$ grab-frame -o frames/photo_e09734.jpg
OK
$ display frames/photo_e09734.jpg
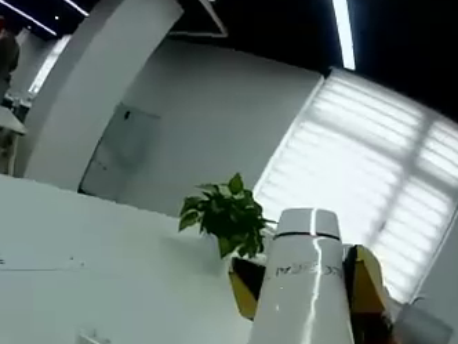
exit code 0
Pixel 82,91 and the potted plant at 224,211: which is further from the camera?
Pixel 82,91, by depth.
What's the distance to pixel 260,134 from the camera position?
I'd estimate 2.84 m.
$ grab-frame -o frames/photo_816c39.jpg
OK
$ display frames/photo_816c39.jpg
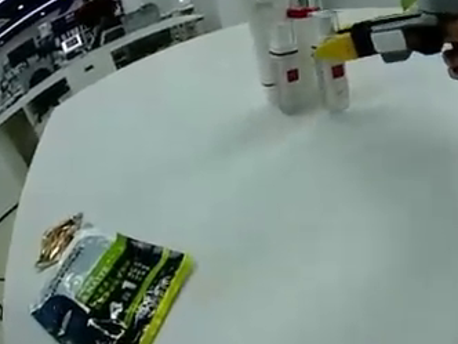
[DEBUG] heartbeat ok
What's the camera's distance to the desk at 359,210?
Depth: 0.21 m.
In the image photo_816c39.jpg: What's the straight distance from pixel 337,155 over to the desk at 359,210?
About 0.08 m apart.
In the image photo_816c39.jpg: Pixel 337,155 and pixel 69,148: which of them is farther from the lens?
That would be pixel 69,148.
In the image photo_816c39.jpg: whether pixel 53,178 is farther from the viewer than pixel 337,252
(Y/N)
Y
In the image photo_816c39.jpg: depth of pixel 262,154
0.30 m from the camera.
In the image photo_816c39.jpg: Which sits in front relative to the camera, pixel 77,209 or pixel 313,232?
Pixel 313,232 is closer.
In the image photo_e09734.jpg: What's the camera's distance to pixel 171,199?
The depth is 2.99 m.
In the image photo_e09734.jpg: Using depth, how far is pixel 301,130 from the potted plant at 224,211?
My estimate is 1.85 m.
